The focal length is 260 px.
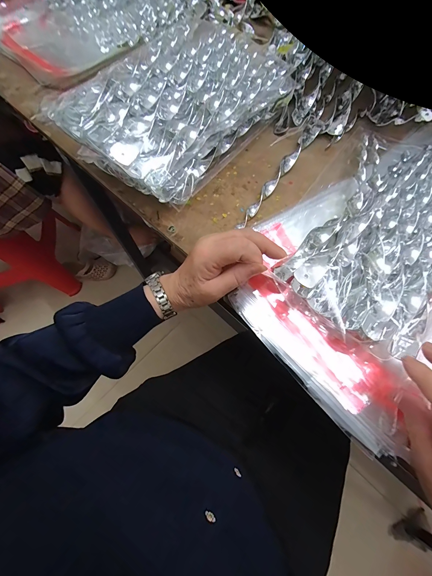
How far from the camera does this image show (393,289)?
0.913 ft

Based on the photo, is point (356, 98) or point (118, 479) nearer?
point (118, 479)

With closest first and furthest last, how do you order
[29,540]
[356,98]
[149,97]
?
[29,540]
[149,97]
[356,98]

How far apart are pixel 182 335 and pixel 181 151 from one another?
2.666ft

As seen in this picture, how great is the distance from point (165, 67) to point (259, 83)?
0.13m

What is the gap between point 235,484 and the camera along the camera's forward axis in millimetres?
309

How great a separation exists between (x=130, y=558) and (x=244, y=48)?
60.9cm

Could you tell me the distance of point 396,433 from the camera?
0.856ft

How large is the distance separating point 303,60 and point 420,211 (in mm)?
341

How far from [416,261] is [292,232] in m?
0.14

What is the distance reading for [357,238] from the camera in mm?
304

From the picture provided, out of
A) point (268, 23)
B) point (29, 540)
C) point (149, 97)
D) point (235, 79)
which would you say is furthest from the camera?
point (268, 23)

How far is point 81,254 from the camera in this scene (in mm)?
1091

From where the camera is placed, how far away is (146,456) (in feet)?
0.92

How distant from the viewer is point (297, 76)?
0.44 meters

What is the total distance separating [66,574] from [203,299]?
25.0 centimetres

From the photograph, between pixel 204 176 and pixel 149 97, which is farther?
pixel 204 176

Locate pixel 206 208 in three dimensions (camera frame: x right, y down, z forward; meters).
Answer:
(-0.015, -0.118, 0.387)

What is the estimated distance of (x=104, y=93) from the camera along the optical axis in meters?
0.31

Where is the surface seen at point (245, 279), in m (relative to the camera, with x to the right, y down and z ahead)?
(0.031, -0.009, 0.272)

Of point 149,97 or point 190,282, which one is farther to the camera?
point 149,97

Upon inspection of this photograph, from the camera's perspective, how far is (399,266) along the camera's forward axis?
0.945ft

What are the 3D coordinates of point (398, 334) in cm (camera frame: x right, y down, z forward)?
(18.3, 4.7, 26.3)
